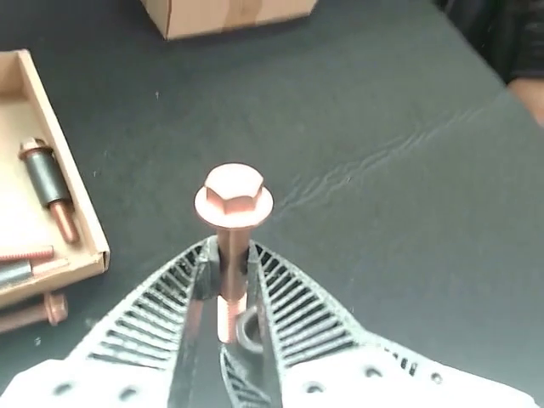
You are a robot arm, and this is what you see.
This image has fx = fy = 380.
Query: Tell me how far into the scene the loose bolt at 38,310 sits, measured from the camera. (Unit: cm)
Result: around 25.0cm
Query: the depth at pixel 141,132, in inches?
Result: around 14.5in
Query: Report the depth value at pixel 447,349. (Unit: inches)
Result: around 12.4in
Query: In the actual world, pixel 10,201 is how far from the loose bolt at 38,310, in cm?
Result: around 9.4cm
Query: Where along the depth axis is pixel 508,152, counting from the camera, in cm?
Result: around 50.8cm
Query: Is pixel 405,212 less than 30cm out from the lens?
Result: no
